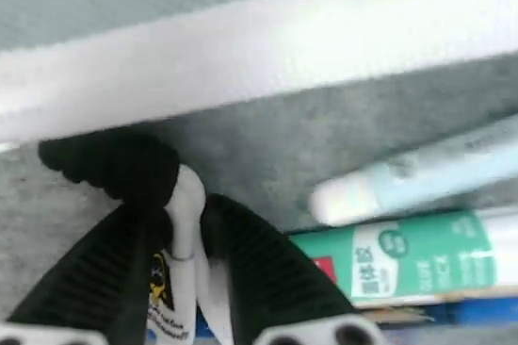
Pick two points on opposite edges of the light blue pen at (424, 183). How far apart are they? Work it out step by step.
True span ≈ 1.3 cm
Endpoints: (413, 150), (431, 202)
Apparent span = sqrt((431 - 413)^2 + (202 - 150)^2) = 55 px
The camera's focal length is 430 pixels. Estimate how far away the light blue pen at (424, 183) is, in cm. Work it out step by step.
Depth = focal length * true span / apparent span = 430 * 1.3 / 55 = 10.2 cm
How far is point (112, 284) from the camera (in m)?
0.090
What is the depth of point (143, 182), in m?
0.112
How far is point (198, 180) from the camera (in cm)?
11.5
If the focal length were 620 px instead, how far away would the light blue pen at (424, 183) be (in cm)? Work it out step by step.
Depth = focal length * true span / apparent span = 620 * 1.3 / 55 = 14.7 cm
